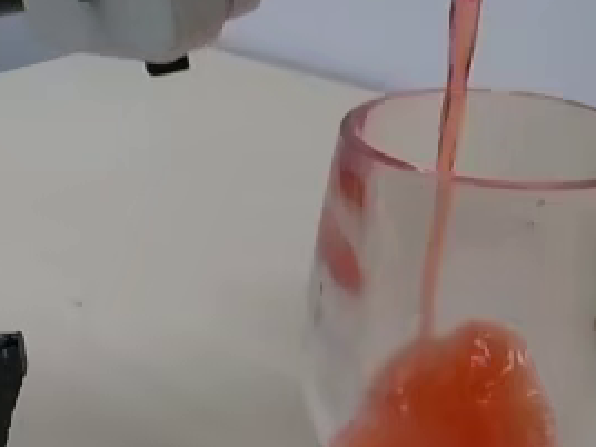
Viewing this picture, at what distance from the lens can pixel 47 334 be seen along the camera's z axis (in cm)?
39.2

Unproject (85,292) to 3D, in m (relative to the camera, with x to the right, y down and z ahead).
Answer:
(-0.106, 0.035, 0.430)

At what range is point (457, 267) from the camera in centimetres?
16.3

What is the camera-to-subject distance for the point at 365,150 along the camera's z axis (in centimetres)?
16.9

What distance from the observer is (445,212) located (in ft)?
0.525

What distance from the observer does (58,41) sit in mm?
177

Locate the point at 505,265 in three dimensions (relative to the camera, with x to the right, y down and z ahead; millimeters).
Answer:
(37, 8, 160)

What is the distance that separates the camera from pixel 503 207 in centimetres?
15.7

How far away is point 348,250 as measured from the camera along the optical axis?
0.576 feet

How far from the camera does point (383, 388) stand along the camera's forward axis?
177mm

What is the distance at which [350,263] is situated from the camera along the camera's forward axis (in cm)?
17.5
